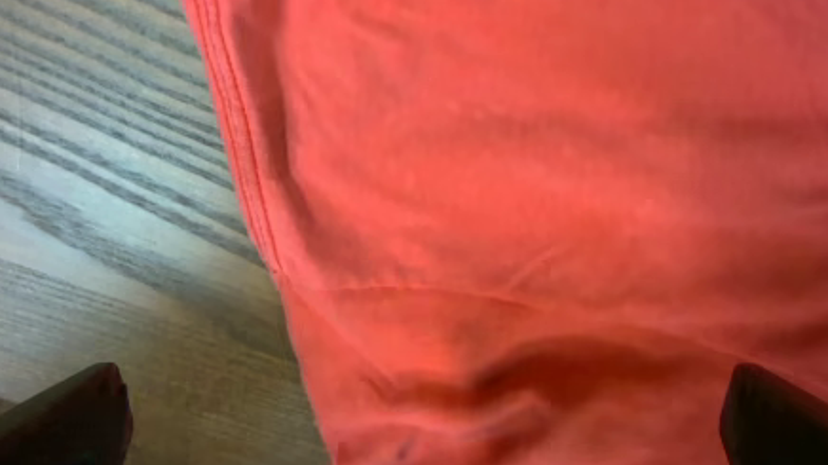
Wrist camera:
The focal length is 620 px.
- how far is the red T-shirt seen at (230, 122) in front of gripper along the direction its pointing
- The red T-shirt seen at (230, 122) is 4.6in ahead.
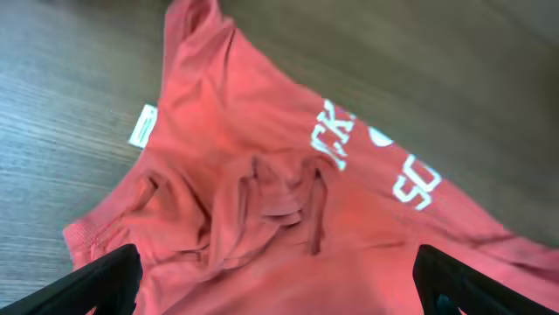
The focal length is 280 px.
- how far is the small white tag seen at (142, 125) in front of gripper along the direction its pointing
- The small white tag seen at (142, 125) is 5.4in ahead.
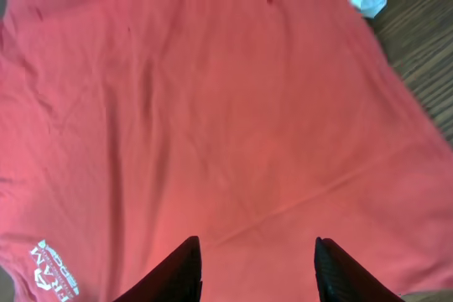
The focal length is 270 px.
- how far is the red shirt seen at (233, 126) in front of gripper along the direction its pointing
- The red shirt seen at (233, 126) is 6.3in ahead.
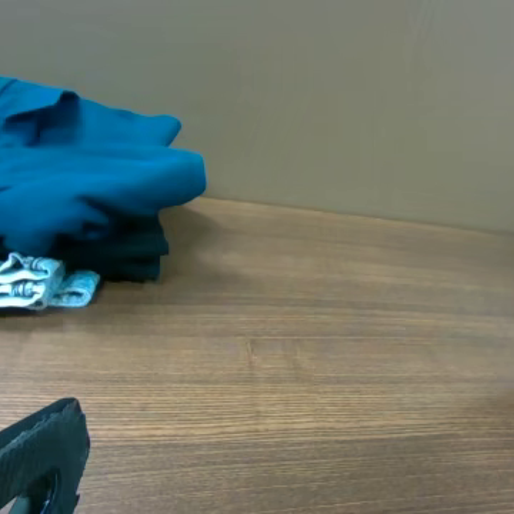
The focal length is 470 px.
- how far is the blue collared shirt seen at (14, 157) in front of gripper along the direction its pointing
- The blue collared shirt seen at (14, 157) is 11.4in ahead.
